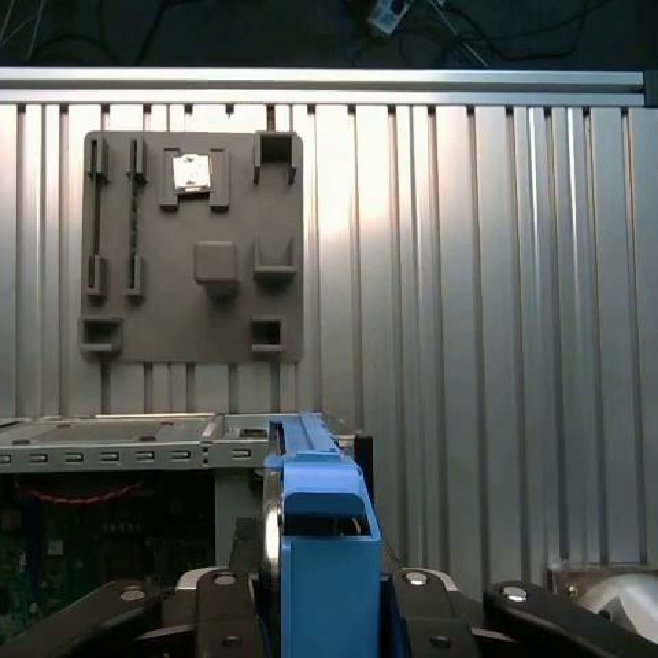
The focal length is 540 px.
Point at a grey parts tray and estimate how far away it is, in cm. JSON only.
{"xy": [209, 263], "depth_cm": 37.1}
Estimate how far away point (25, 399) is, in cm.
50.4
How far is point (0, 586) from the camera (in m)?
0.48
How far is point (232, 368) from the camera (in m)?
0.51
